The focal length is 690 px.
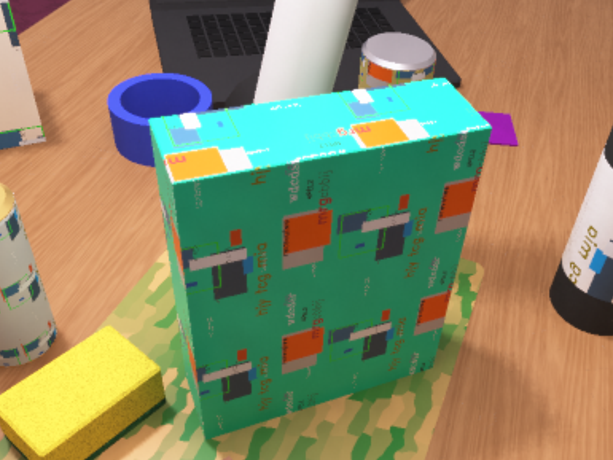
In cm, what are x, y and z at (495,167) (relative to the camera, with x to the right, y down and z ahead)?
(20.2, -6.6, 71.8)

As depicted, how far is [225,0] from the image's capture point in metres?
0.943

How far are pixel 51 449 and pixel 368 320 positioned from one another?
204 millimetres

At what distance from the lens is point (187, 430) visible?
1.566ft

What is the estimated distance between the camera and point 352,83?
2.665 feet

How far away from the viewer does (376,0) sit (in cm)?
98.8

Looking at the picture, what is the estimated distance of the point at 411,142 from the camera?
36.0cm

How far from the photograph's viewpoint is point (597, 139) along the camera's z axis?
0.767 m

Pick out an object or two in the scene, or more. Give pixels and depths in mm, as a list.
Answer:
- box [314, 242]: 383 mm

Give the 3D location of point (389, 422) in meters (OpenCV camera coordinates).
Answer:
(0.059, 0.137, 0.483)

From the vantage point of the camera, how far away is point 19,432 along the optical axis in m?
0.431

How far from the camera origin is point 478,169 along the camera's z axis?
15.40 inches

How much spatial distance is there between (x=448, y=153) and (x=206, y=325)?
16.6 cm
